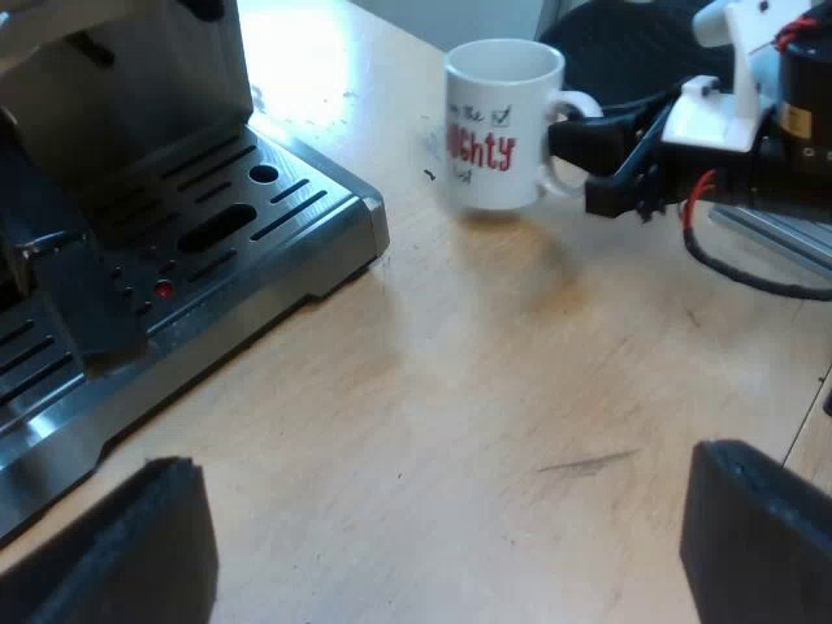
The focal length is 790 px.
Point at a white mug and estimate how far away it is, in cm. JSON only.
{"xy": [484, 146], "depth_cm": 52.9}
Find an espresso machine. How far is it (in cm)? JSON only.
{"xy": [165, 228], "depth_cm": 46.5}
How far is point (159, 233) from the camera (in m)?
0.462
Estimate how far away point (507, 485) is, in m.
0.449
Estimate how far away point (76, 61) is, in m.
0.414
